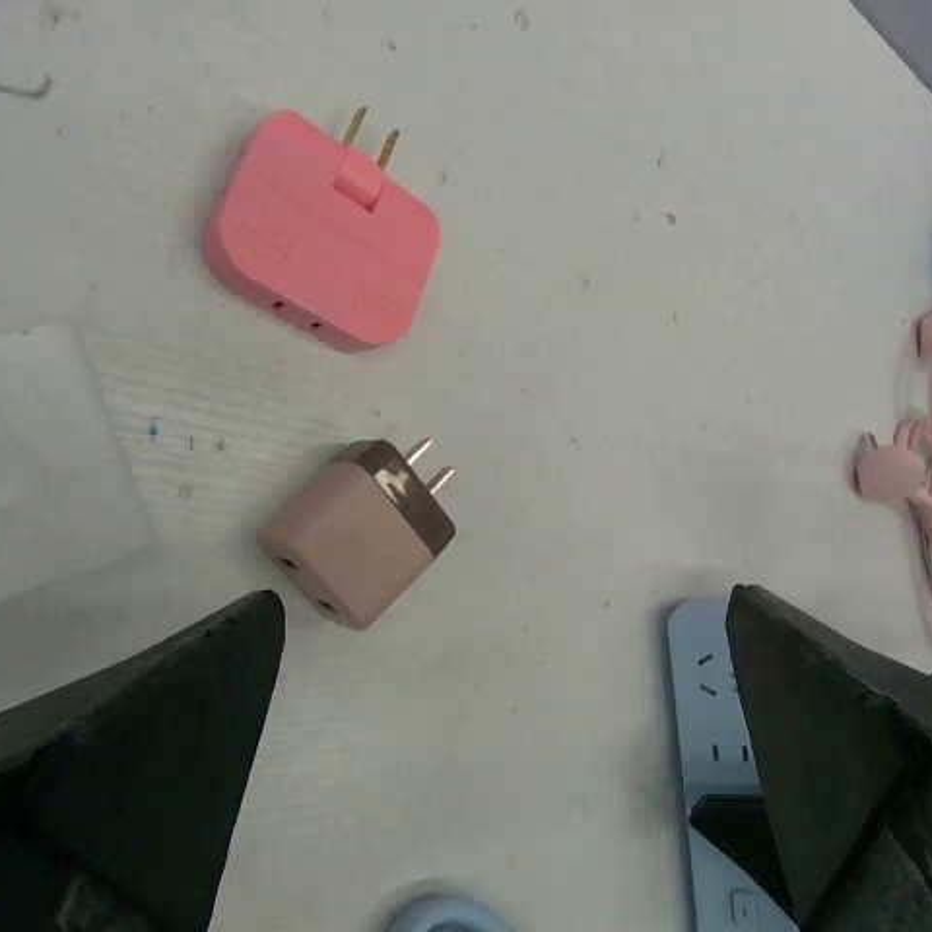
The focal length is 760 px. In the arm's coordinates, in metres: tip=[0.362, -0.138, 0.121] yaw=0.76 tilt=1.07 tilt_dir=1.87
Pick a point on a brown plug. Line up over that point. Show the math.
Brown plug: at (358, 534)
Where the gripper would land: (323, 572)
Error right in the image: about 0.010 m
Error up in the image: about 0.011 m
Image right, in the arm's axes = (cos(yaw), sin(yaw)) = (cos(0.76), sin(0.76)) = (0.725, 0.689)
Image up, in the arm's axes = (-sin(yaw), cos(yaw)) = (-0.689, 0.725)
Move = error right * image right + error up * image up = 0.010 * (0.725, 0.689) + 0.011 * (-0.689, 0.725) = (0.000, 0.015) m
New position = tip + move = (0.362, -0.138) + (0.000, 0.015) = (0.362, -0.123) m
Length of the move = sqrt(0.000^2 + 0.015^2) = 0.015 m
Lined up before moving (within 0.02 m)? 0.015 < 0.02, so yes
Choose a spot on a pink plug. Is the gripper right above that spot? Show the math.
Pink plug: at (325, 230)
Where the gripper would land: (323, 572)
Error right in the image: about 0.001 m
Error up in the image: about 0.103 m
Image right, in the arm's axes = (cos(yaw), sin(yaw)) = (cos(0.76), sin(0.76)) = (0.725, 0.689)
Image up, in the arm's axes = (-sin(yaw), cos(yaw)) = (-0.689, 0.725)
Move = error right * image right + error up * image up = 0.001 * (0.725, 0.689) + 0.103 * (-0.689, 0.725) = (-0.070, 0.075) m
New position = tip + move = (0.362, -0.138) + (-0.070, 0.075) = (0.292, -0.063) m
Length of the move = sqrt((-0.070)^2 + 0.075^2) = 0.103 m
Lined up (within 0.02 m)? 0.103 >= 0.02, so no
